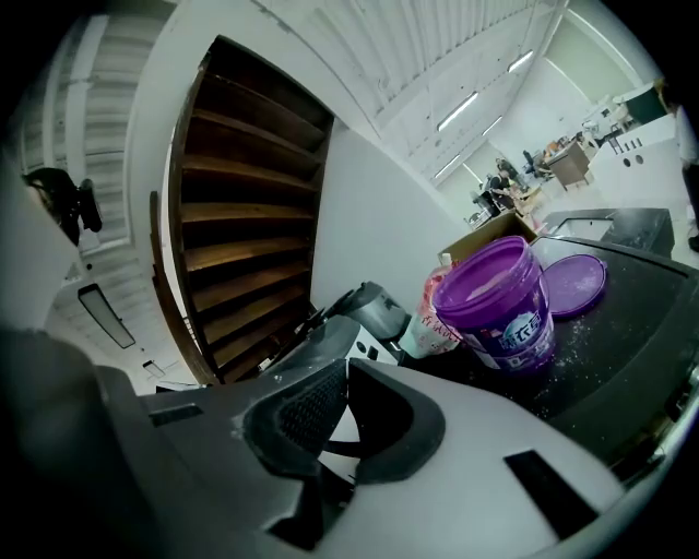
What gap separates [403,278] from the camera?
151.6 cm

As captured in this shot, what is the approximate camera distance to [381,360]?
64.5 cm

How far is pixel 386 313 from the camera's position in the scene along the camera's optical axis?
1.147m

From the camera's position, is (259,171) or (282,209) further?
(282,209)

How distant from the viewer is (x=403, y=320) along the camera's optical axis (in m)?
1.220

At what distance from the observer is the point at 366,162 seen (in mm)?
1354

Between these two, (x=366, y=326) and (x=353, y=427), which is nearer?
(x=353, y=427)

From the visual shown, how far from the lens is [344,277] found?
1738 mm

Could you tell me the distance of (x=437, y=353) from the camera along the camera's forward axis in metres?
0.354

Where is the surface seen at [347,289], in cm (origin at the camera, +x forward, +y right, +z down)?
(176.3, 0.9, 12.1)

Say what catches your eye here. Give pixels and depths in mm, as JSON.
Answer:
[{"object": "tub", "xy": [497, 307], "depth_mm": 144}]

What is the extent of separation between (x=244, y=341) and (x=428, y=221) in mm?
1972

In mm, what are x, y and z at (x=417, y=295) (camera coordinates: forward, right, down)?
(1514, 683, 161)

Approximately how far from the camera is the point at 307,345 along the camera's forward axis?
1.762 feet

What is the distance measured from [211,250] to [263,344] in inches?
44.10

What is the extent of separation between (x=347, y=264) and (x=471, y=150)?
5.403 metres

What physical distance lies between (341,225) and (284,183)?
0.658 meters

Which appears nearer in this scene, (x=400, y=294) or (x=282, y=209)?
(x=282, y=209)
